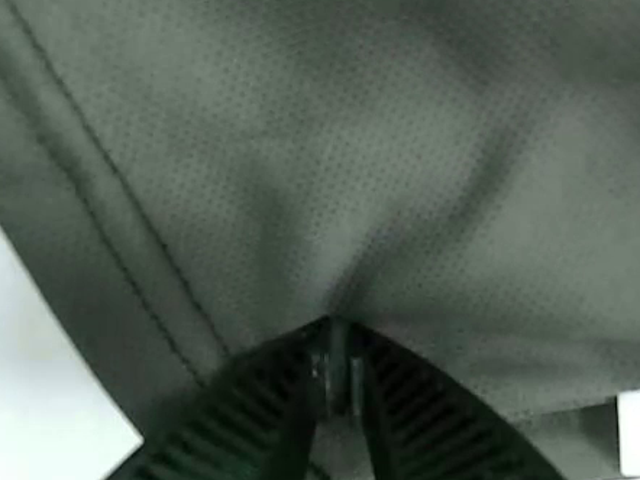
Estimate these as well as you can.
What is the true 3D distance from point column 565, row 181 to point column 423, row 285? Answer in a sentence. The estimated distance from point column 423, row 285 to point column 565, row 181 is 1.2 inches.
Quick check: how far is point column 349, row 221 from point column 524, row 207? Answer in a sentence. Point column 524, row 207 lies at a distance from point column 349, row 221 of about 1.2 inches.
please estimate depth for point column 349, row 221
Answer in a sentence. Along the camera's viewing axis, point column 349, row 221 is 4.3 inches out.
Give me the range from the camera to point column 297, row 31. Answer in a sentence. Point column 297, row 31 lies at roughly 4.0 inches from the camera.
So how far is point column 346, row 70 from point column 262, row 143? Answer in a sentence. The estimated distance from point column 262, row 143 to point column 346, row 70 is 0.7 inches.
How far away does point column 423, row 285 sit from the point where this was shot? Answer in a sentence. Point column 423, row 285 sits 4.5 inches from the camera.
